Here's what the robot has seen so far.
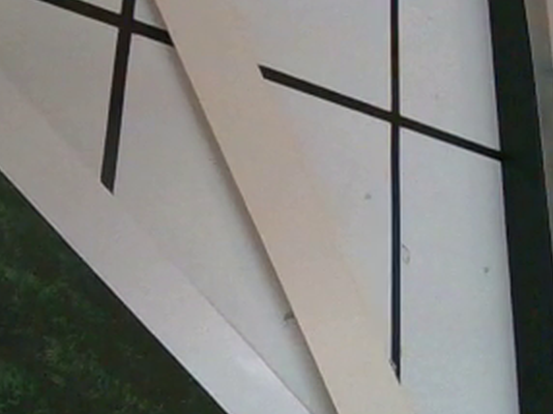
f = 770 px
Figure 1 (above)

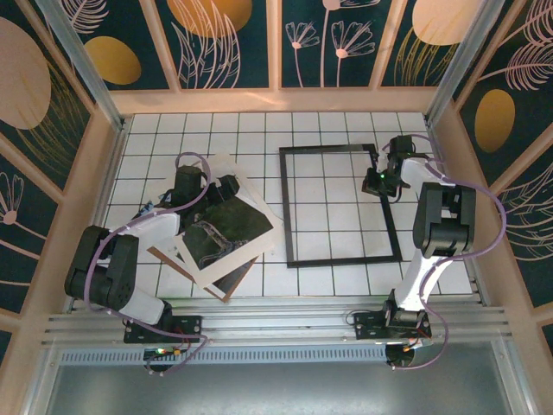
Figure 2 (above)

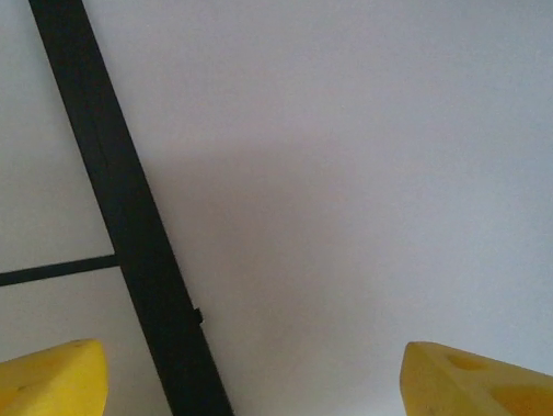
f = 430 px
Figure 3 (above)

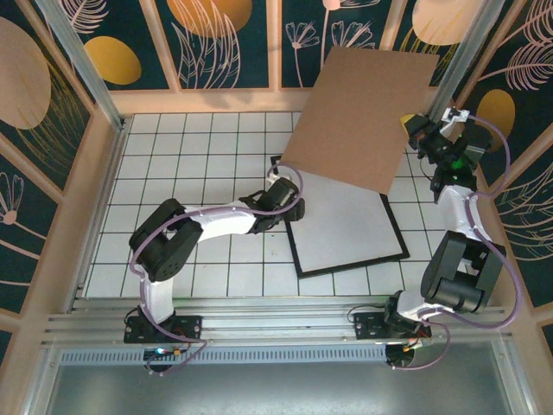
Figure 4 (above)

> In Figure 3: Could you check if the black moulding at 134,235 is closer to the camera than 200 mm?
yes
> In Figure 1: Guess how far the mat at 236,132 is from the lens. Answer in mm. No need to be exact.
210
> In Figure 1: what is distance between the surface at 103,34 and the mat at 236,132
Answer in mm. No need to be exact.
45
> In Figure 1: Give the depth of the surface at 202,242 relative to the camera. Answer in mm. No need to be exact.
197
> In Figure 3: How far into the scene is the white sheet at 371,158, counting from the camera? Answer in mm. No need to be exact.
163
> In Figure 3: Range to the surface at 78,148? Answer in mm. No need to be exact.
132
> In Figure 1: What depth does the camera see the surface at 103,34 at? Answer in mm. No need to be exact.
189
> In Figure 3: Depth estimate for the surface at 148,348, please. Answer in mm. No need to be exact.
125
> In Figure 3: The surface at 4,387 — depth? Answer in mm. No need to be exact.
69
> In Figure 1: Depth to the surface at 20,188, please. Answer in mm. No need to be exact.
167
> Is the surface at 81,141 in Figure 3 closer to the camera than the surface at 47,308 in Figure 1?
yes
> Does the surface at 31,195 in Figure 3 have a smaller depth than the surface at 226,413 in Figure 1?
yes
